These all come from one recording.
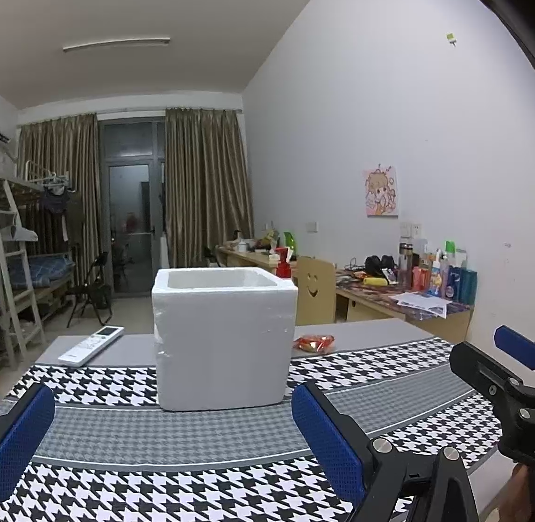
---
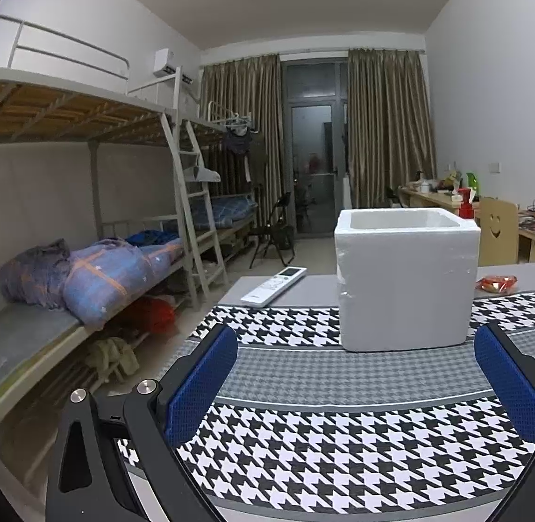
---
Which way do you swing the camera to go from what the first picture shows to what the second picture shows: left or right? left
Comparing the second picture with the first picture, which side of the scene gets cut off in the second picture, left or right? right
